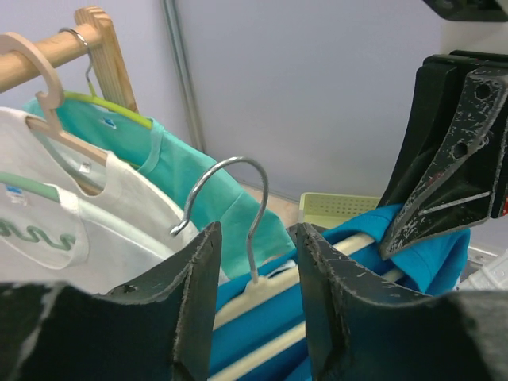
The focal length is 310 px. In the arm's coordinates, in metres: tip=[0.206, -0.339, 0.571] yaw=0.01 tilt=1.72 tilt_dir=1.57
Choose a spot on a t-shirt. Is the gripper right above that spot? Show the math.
T-shirt: at (67, 240)
Going straight down, the gripper lands at: (264, 275)
Offset right in the picture ≈ -0.230 m
Offset up in the picture ≈ 0.125 m
Picture right, in the arm's axes = (cos(yaw), sin(yaw)) = (cos(0.01), sin(0.01)) = (1.000, 0.010)
Picture up, in the arm's axes = (-sin(yaw), cos(yaw)) = (-0.010, 1.000)
Move = offset right * picture right + offset up * picture up = -0.230 * (1.000, 0.010) + 0.125 * (-0.010, 1.000) = (-0.231, 0.123) m
Goal = tip + move = (0.206, -0.339) + (-0.231, 0.123) = (-0.025, -0.216) m
Distance to move = sqrt((-0.231)^2 + 0.123^2) = 0.262 m
Lined up (within 0.02 m)? 0.262 >= 0.02, so no
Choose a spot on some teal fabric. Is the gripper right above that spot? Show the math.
Teal fabric: at (170, 163)
Going straight down, the gripper lands at: (264, 275)
Offset right in the picture ≈ -0.127 m
Offset up in the picture ≈ 0.227 m
Picture right, in the arm's axes = (cos(yaw), sin(yaw)) = (cos(0.01), sin(0.01)) = (1.000, 0.010)
Picture up, in the arm's axes = (-sin(yaw), cos(yaw)) = (-0.010, 1.000)
Move = offset right * picture right + offset up * picture up = -0.127 * (1.000, 0.010) + 0.227 * (-0.010, 1.000) = (-0.129, 0.226) m
Goal = tip + move = (0.206, -0.339) + (-0.129, 0.226) = (0.077, -0.113) m
Distance to move = sqrt((-0.129)^2 + 0.226^2) = 0.260 m
Lined up (within 0.02 m)? 0.260 >= 0.02, so no
